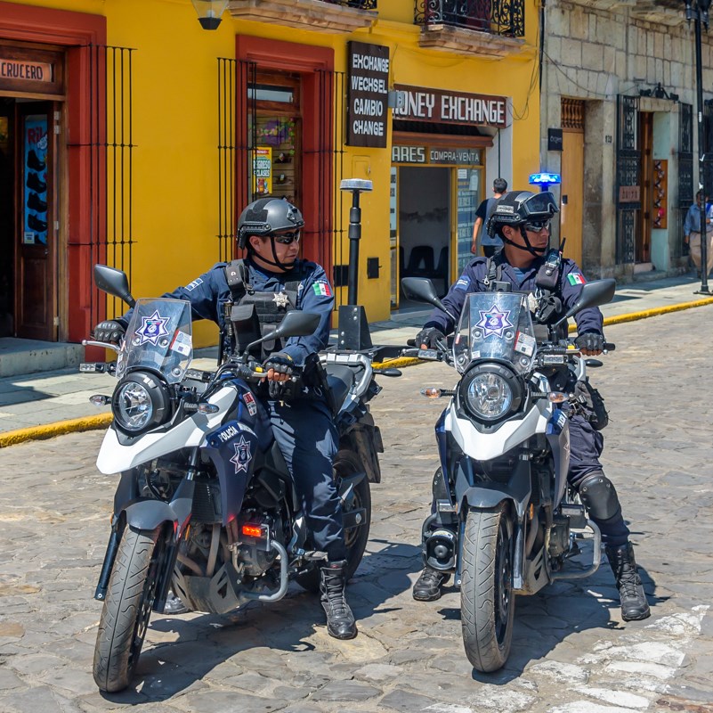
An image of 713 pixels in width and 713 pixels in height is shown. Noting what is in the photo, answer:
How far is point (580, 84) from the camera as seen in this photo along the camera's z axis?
21906 mm

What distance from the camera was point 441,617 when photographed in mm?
5500

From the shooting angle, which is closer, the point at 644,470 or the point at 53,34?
the point at 644,470

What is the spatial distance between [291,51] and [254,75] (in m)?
0.73

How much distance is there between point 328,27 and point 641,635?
38.1 ft

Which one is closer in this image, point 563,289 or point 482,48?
point 563,289

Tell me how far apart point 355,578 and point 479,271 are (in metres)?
1.55

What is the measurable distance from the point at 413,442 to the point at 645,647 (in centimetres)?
434

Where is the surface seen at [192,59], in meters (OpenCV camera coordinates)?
(-1.80, -3.26, 14.14)

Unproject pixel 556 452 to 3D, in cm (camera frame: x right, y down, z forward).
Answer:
(79, 38, 508)

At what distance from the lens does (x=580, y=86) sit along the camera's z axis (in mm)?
21906

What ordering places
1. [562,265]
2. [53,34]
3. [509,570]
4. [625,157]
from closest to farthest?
[509,570] → [562,265] → [53,34] → [625,157]

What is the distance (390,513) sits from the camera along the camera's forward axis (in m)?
7.23

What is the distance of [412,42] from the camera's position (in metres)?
17.7

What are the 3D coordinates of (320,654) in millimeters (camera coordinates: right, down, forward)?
(-144, 1173, 5070)

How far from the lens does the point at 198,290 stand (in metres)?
5.45

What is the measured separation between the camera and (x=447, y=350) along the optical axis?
5152mm

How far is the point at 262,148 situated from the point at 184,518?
450 inches

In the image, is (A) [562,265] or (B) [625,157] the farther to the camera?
(B) [625,157]

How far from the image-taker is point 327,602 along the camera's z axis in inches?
211

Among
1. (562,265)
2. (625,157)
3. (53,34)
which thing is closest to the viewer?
(562,265)

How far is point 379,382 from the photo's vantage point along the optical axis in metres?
12.8

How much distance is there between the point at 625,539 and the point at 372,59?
12139 millimetres
